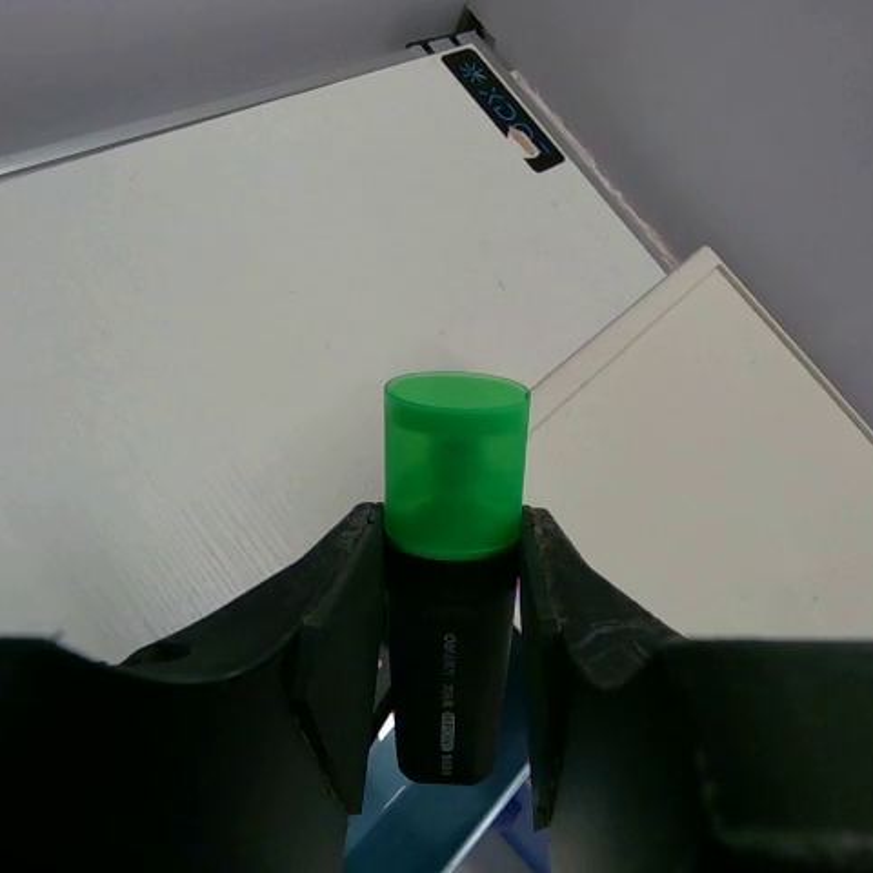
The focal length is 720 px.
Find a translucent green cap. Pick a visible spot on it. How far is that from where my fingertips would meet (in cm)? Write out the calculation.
Where the fingertips would meet: pixel (453, 523), depth ~ 14.9 cm
Translucent green cap: pixel (455, 464), depth ~ 12.7 cm
Forward = object depth - fingertip depth = 12.7 - 14.9 = -2.2 cm
Right of the fingertips ~ 0.1 cm
Down from the fingertips ~ -1.3 cm
Straight-line distance = sqrt(forward**2 + right**2 + down**2) = sqrt((-2.2)**2 + 0.1**2 + (-1.3)**2) = 2.6 cm
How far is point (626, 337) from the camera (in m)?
0.246
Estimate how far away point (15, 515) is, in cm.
29.3
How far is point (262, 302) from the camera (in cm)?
37.7
